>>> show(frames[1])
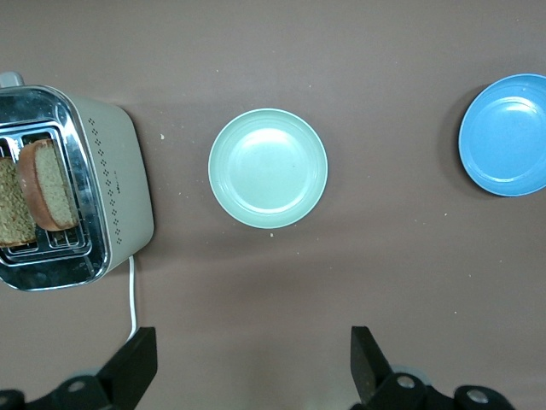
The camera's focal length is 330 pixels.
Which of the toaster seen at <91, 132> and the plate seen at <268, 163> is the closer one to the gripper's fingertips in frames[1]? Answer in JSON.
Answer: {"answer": "toaster"}
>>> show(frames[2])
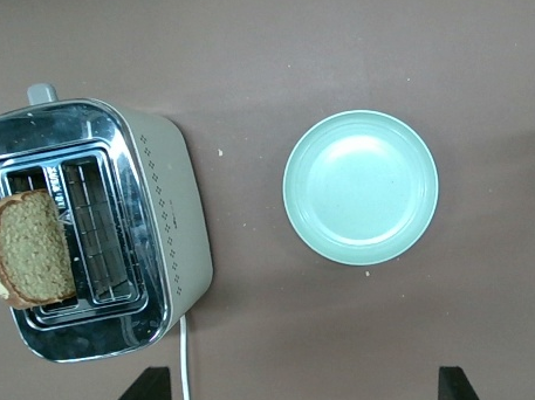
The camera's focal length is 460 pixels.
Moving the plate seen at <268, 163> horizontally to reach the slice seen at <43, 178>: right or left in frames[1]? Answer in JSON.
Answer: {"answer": "left"}
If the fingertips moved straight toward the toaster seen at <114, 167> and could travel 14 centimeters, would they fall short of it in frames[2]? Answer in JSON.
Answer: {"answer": true}
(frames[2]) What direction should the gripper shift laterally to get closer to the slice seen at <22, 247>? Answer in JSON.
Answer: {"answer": "left"}
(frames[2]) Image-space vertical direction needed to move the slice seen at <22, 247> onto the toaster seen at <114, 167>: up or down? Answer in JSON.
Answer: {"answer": "up"}
